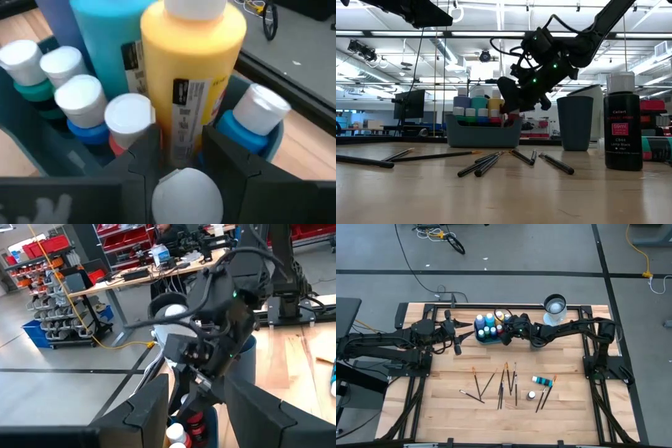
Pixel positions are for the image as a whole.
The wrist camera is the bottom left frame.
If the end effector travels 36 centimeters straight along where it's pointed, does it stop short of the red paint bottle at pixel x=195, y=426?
No
